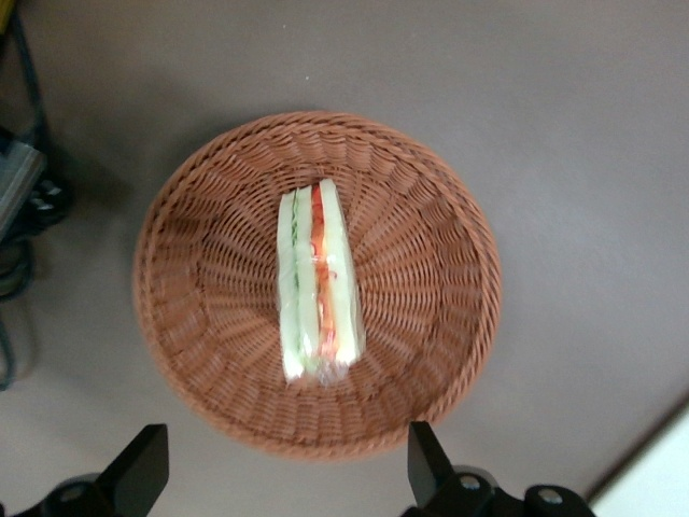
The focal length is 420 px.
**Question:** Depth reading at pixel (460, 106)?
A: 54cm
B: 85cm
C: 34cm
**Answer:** C

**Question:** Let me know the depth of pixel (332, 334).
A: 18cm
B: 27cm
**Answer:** B

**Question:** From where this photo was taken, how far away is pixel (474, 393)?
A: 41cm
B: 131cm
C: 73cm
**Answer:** A

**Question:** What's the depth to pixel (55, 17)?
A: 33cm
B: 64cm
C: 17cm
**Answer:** A

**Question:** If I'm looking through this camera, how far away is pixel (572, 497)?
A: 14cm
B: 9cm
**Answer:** B

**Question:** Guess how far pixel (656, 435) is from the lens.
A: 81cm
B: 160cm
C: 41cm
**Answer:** C

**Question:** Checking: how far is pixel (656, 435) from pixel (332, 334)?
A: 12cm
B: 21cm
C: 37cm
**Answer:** C

